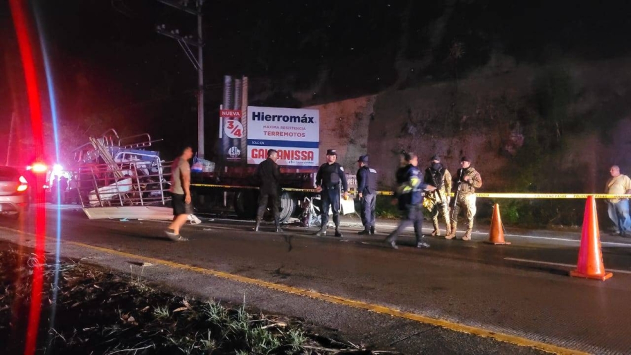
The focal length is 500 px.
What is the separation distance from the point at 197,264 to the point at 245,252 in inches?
42.5

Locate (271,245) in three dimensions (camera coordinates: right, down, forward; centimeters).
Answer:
(-75, 114, 837)

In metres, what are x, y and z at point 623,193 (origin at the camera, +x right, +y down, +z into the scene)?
(6.66, 0.35, 10.74)

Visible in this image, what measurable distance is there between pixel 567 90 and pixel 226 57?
16.9m

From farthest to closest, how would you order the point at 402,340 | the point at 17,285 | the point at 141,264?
the point at 141,264
the point at 17,285
the point at 402,340

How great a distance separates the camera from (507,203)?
13922 mm

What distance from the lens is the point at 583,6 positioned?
13.7m

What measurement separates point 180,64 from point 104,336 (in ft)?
86.4

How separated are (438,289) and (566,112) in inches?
402

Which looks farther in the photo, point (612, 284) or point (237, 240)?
point (237, 240)

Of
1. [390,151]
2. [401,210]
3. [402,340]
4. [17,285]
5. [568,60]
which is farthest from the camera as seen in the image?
[390,151]

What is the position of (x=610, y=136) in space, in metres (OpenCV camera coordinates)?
(7.56, -1.04, 12.74)

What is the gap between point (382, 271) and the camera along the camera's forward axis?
6.33 metres

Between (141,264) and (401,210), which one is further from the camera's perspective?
(401,210)

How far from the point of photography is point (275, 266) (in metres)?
6.64

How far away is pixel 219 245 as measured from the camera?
830cm

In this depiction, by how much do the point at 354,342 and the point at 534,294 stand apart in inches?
99.4

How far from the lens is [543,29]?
14.2 meters

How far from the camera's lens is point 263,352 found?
343 cm

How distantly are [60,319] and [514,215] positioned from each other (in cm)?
1185

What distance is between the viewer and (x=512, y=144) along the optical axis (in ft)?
47.1

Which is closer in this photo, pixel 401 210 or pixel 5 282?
pixel 5 282

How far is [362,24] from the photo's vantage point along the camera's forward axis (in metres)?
19.4
